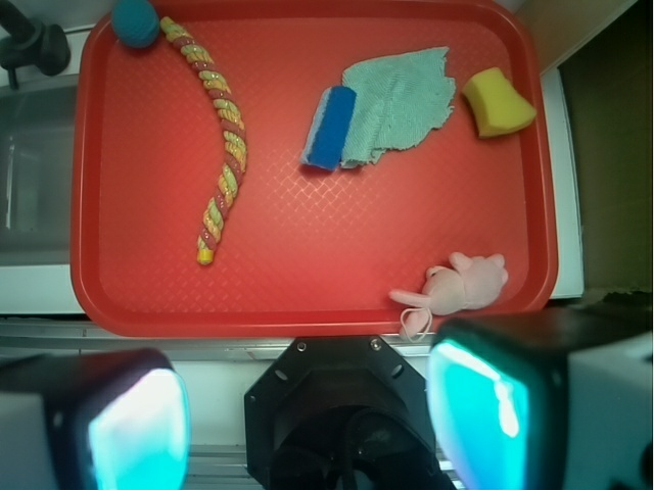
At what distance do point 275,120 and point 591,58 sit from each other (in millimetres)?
295

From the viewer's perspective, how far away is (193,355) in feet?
0.957

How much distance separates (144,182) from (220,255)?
0.313 ft

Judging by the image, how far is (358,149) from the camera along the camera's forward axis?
0.281 metres

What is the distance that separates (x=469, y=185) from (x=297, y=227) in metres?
0.158

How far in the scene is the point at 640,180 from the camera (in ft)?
0.805

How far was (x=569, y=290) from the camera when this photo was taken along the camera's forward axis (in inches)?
12.09

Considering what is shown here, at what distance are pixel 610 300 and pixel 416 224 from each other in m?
0.193

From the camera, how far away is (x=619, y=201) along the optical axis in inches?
10.51

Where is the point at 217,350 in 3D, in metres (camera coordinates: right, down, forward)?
(-0.082, 0.088, 0.292)

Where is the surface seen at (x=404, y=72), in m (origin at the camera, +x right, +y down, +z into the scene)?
(0.085, -0.160, 0.298)

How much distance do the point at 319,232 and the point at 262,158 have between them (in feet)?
0.271

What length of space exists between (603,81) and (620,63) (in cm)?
2.2

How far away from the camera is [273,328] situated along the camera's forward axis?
272mm

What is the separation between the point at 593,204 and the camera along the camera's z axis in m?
0.294

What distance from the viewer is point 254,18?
0.994ft

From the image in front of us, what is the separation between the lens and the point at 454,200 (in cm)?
29.6

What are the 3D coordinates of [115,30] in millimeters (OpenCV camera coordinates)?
(-173, -195, 278)
